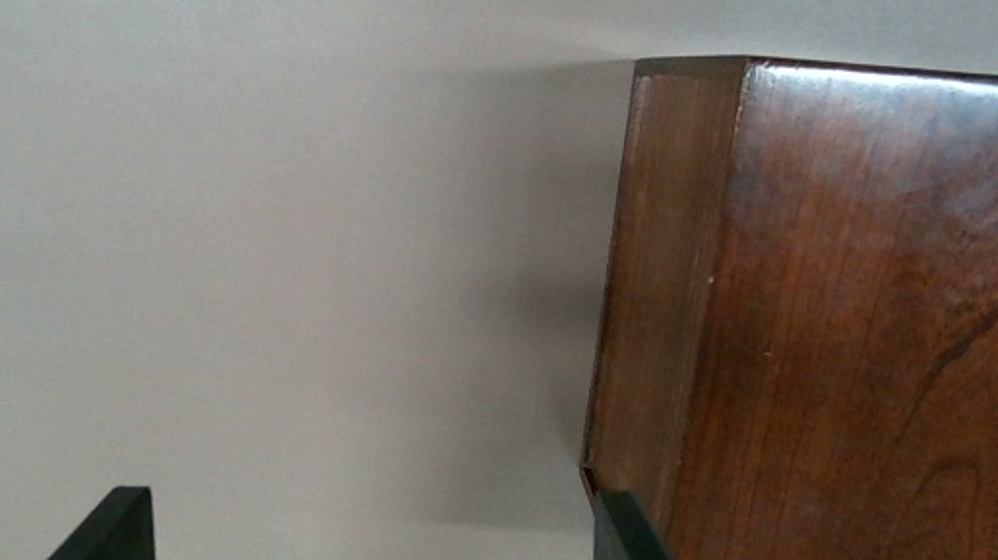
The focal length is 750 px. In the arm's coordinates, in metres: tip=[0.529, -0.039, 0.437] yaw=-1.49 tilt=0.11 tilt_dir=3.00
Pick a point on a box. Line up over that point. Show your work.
Box: pixel (842, 373)
Where the gripper would land: (421, 217)
Error right in the image ≈ 0.228 m
Error up in the image ≈ -0.054 m
Image right, in the arm's axes = (cos(yaw), sin(yaw)) = (cos(-1.49), sin(-1.49)) = (0.081, -0.997)
Image up, in the arm's axes = (-sin(yaw), cos(yaw)) = (0.997, 0.081)
Move = error right × image right + error up × image up = 0.228 × (0.081, -0.997) + (-0.054) × (0.997, 0.081) = (-0.035, -0.232) m
Target = tip + move = (0.529, -0.039) + (-0.035, -0.232) = (0.494, -0.271) m
Distance to move = √((-0.035)² + (-0.232)²) = 0.235 m
Lined up already (within 0.02 m)? 0.235 ≥ 0.02, so no
